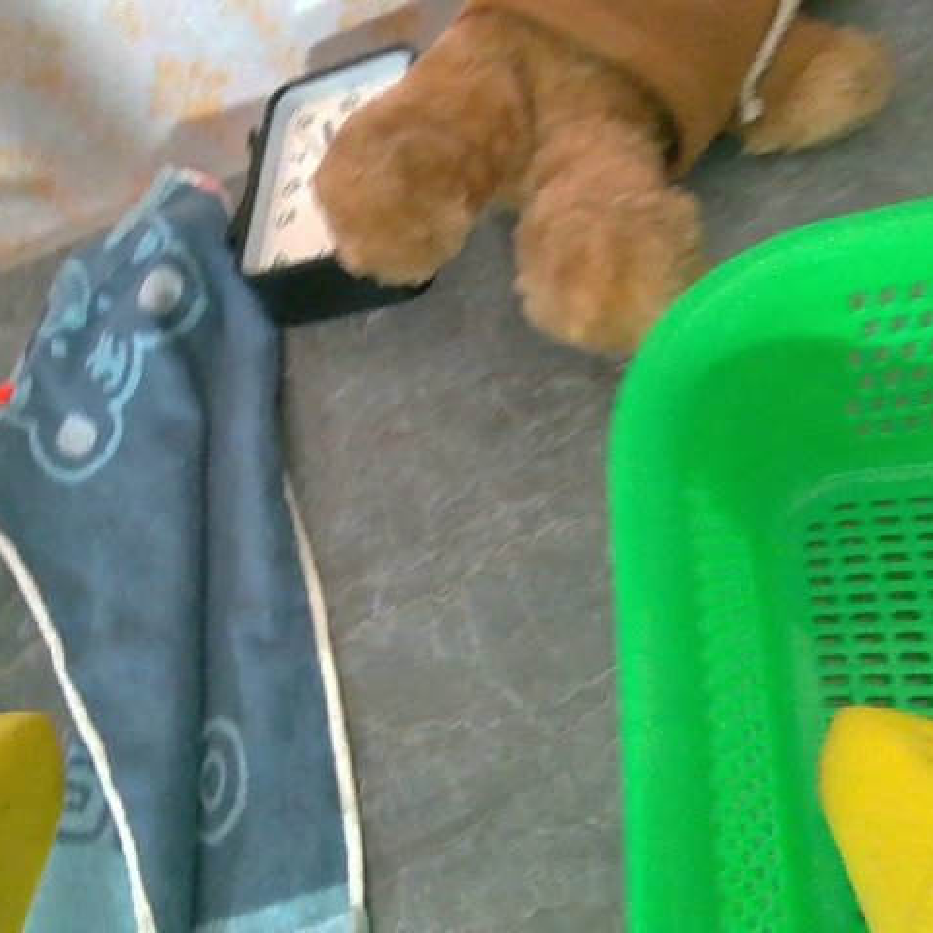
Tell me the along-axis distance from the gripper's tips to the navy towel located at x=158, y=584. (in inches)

8.9 in

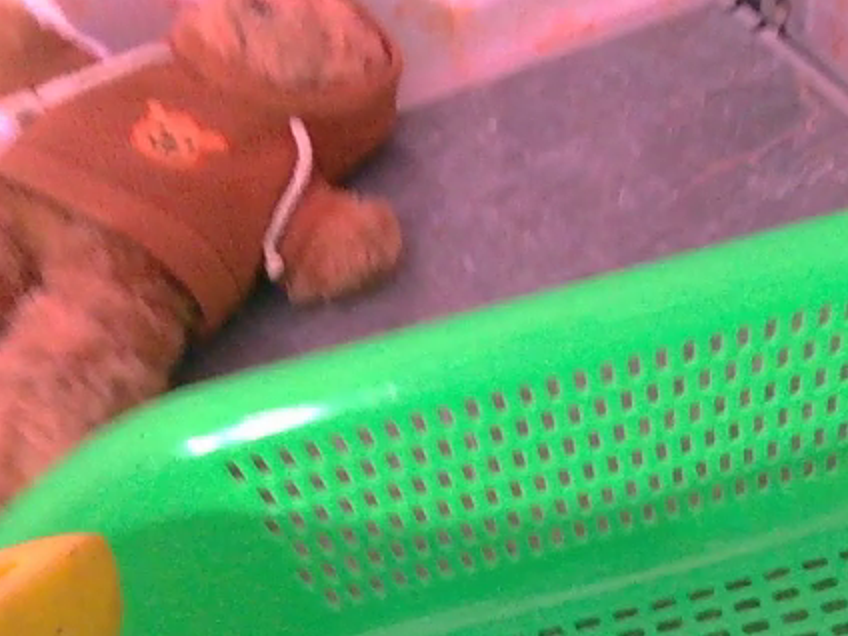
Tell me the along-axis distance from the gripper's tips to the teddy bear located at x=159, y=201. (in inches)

9.0 in

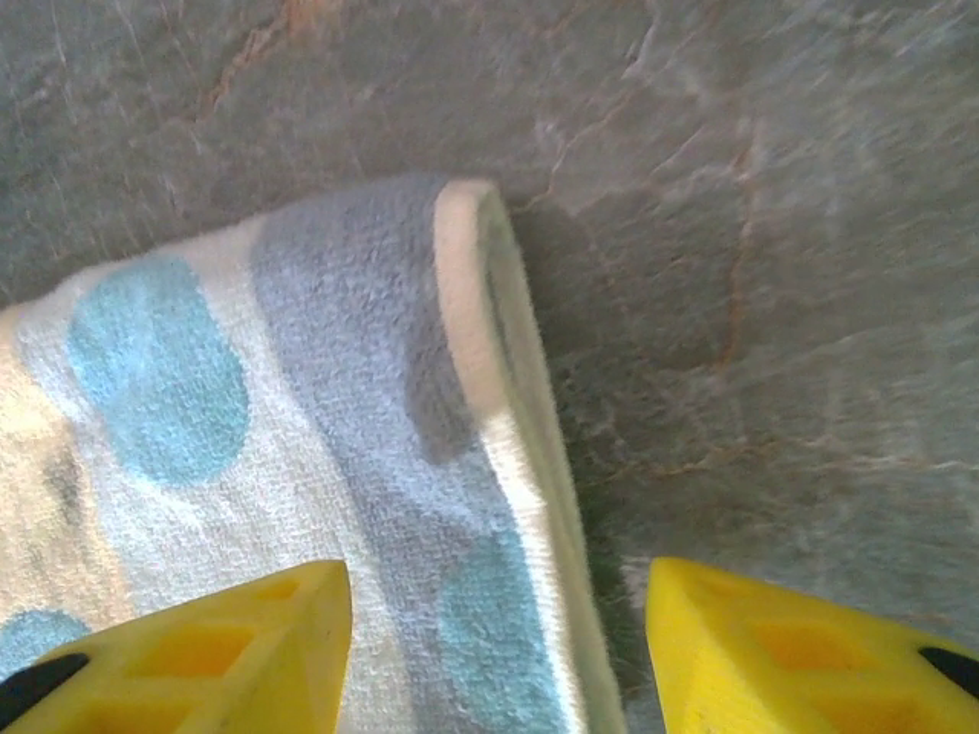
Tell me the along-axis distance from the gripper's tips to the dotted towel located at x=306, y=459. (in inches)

0.9 in

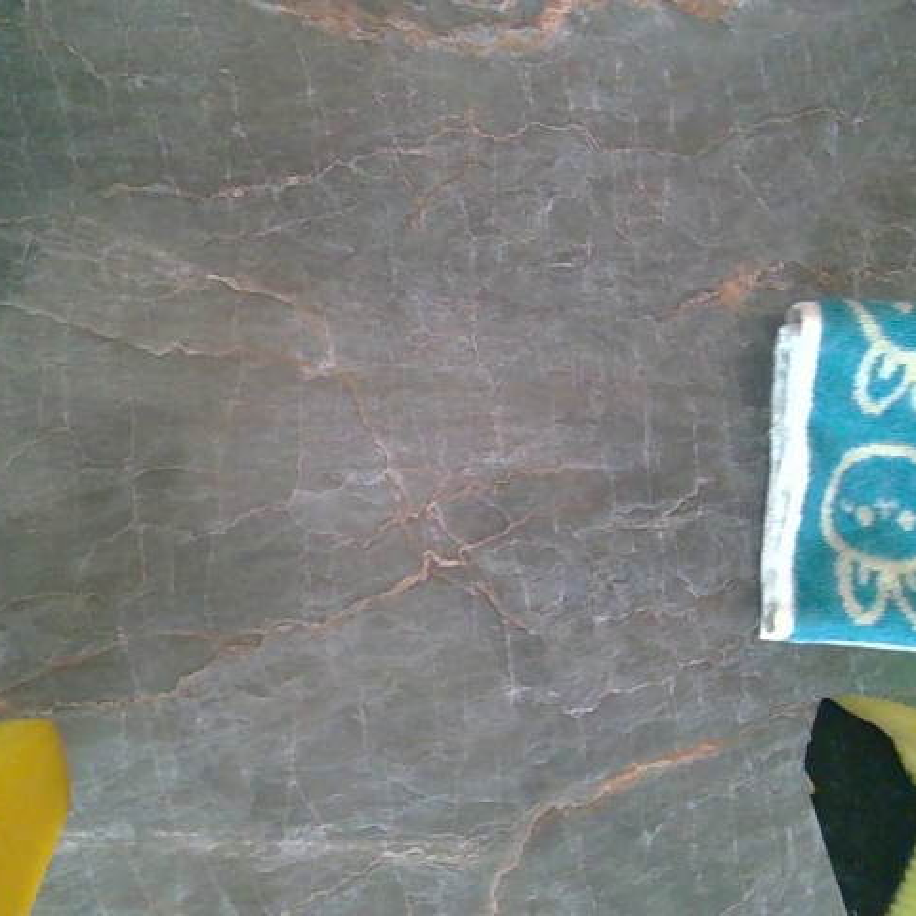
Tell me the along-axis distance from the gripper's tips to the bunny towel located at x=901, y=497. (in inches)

6.6 in

